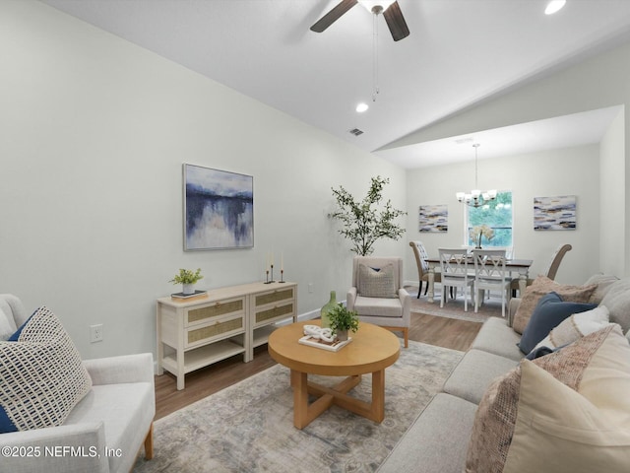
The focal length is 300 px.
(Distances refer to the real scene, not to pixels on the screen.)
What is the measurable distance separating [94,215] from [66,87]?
94 cm

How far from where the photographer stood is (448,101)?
431 cm

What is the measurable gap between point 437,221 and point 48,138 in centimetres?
650

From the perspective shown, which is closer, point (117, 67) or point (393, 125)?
point (117, 67)

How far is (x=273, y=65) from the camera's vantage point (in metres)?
3.11

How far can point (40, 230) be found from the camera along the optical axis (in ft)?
6.93

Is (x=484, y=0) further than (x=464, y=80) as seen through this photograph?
No

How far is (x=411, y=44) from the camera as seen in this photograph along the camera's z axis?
10.3 feet

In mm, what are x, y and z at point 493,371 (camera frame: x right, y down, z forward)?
(1001, 753, 1707)

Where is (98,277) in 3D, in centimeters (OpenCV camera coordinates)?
(-168, 32, 237)

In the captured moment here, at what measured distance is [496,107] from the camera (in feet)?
14.6

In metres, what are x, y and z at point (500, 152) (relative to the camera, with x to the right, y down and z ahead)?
(3.49, -1.58, 5.73)

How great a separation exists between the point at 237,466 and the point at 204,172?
8.06 ft

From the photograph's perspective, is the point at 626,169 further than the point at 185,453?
Yes

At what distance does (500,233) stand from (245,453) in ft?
20.1

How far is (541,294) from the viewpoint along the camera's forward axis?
222 centimetres

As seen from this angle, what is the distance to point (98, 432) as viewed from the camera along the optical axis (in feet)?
3.34

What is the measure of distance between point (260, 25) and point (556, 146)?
541cm

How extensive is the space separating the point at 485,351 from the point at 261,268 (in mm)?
2460

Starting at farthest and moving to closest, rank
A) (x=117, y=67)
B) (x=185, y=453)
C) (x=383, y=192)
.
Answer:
(x=383, y=192), (x=117, y=67), (x=185, y=453)

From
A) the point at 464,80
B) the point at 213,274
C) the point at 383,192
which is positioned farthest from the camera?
the point at 383,192

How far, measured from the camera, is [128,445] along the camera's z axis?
123 cm

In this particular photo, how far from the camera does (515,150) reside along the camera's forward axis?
5.57 m
